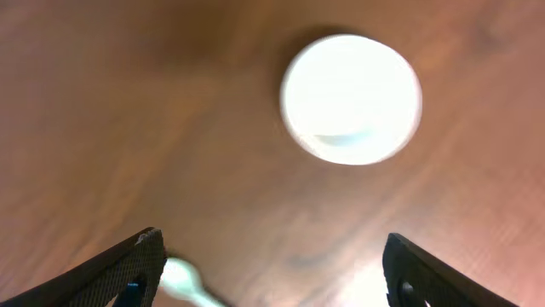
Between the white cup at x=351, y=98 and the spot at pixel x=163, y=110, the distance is 21.0cm.
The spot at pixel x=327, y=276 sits 30.6cm from the camera.
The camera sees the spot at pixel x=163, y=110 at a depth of 31.2cm.
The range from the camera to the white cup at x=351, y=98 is 30.1cm.
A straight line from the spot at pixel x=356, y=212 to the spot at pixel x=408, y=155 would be 8.5cm long.
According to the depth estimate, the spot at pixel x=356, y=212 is 30.4cm from the camera.
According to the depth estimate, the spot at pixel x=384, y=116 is 29.8cm from the camera.
